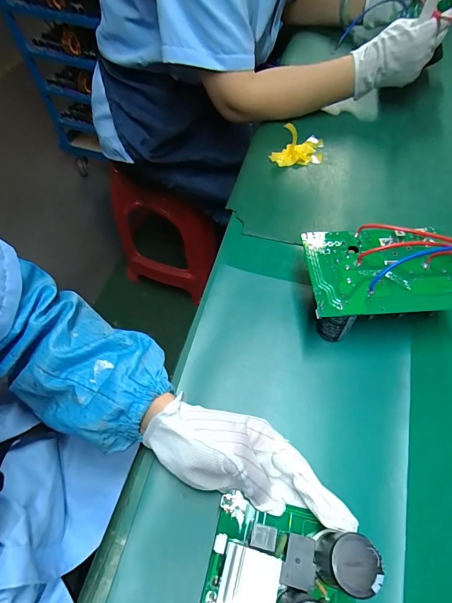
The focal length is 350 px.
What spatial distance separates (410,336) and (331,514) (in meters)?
0.207

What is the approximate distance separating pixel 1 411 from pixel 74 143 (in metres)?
1.408

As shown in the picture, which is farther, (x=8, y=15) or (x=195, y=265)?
(x=8, y=15)

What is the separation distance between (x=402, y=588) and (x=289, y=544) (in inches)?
4.24

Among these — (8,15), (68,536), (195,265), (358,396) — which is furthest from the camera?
(8,15)

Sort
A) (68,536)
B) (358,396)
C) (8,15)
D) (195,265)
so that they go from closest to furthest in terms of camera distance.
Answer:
(358,396) < (68,536) < (195,265) < (8,15)

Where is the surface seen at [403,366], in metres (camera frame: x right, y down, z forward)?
(0.184, 0.067, 0.350)

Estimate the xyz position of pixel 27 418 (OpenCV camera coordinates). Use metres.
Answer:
(-0.217, 0.128, 0.385)

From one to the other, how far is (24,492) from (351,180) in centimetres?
55.0

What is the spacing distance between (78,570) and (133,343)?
0.247m

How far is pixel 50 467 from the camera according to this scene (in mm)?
370

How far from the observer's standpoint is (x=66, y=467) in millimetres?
385

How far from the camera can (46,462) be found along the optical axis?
37.1 centimetres

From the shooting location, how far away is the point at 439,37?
0.529 meters

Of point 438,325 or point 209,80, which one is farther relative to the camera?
point 209,80

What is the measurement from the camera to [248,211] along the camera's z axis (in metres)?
0.489

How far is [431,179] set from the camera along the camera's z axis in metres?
0.507

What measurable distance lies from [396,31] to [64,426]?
0.681 meters

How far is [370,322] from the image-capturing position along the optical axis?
0.382 metres

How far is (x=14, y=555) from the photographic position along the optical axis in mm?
294

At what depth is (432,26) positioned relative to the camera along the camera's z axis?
1.685 feet

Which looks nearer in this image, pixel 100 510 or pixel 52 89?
pixel 100 510

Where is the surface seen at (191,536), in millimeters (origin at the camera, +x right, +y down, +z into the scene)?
(-29, 198, 288)
